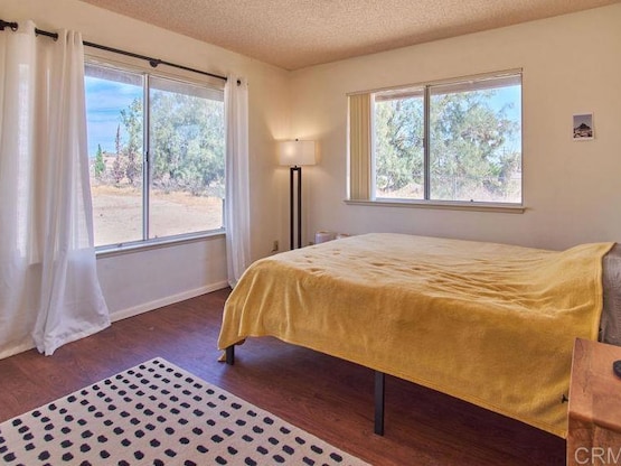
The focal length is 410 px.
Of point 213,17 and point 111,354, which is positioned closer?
point 111,354

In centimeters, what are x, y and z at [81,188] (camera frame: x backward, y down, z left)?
(-294, -32, 168)

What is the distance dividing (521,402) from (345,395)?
920 mm

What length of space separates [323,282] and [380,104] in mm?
2732

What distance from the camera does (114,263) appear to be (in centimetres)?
332

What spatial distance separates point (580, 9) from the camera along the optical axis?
10.5 feet

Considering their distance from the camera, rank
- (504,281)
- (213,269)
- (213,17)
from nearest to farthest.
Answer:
(504,281) → (213,17) → (213,269)

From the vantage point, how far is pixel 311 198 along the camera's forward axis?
15.8 ft

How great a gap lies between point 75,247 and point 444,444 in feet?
8.80

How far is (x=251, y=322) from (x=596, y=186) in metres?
2.84

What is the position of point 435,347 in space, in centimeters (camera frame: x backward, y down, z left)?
(-182, 50, -55)

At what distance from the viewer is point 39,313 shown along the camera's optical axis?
277 cm

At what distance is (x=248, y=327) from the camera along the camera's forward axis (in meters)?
2.44

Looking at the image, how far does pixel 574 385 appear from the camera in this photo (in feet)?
3.40

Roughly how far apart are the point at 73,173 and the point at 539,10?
368cm

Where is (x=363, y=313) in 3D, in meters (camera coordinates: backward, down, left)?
(-2.05, 0.40, -0.26)

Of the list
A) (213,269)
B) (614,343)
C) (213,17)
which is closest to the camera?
(614,343)

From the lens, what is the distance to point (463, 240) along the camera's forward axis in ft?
12.4

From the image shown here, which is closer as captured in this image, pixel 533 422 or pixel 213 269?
pixel 533 422

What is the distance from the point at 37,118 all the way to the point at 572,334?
128 inches

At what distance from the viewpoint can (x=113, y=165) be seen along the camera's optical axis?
3284 mm

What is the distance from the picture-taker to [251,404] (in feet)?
6.93

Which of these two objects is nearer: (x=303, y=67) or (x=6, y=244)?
(x=6, y=244)
